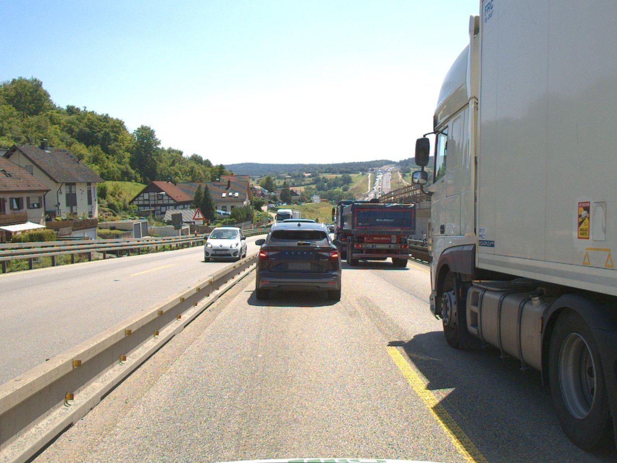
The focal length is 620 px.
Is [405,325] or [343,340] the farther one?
[405,325]

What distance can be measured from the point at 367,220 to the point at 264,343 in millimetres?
16385

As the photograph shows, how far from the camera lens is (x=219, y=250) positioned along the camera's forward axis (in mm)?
28254

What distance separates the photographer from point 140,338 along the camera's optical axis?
720cm

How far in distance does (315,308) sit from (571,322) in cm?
743

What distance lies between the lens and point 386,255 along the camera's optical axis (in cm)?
2471

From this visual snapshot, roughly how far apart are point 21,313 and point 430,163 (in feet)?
24.4

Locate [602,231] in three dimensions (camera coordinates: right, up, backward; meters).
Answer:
(1.96, 0.00, -4.16)

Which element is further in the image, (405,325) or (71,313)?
(71,313)

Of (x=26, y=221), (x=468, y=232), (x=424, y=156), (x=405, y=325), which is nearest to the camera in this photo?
(x=468, y=232)

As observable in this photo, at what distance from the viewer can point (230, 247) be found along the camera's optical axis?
28.2 metres

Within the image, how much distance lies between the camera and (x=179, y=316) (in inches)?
360

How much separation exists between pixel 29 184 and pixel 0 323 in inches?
2503

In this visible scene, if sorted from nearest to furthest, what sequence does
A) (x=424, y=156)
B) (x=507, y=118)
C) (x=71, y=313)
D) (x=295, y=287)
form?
(x=507, y=118)
(x=424, y=156)
(x=71, y=313)
(x=295, y=287)

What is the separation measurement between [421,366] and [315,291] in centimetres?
576

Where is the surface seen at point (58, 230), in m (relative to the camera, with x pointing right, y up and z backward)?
(-28.12, 0.07, -69.81)

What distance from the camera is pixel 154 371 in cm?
660

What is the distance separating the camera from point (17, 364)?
23.0 ft

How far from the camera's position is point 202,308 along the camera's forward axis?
436 inches

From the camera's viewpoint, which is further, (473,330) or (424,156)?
(424,156)

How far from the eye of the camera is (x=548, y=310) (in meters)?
5.22

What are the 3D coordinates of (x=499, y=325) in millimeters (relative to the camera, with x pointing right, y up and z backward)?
(1948, -917, -6376)

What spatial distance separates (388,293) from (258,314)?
15.6 feet
